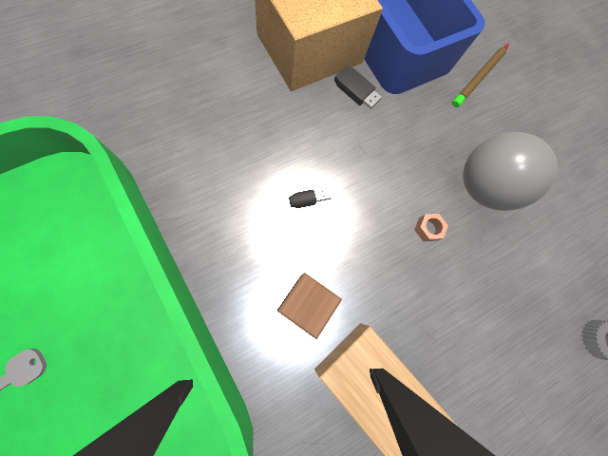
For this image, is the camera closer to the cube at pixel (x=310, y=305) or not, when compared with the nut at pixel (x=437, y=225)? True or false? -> true
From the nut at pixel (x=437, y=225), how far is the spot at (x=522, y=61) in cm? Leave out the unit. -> 19.7
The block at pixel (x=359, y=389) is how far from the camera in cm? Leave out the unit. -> 17.6
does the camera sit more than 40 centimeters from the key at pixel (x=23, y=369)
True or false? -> false
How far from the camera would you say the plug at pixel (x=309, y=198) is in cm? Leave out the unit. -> 21.3
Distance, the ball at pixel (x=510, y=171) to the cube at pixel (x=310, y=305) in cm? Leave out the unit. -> 15.7
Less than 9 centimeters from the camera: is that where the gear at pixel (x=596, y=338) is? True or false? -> false
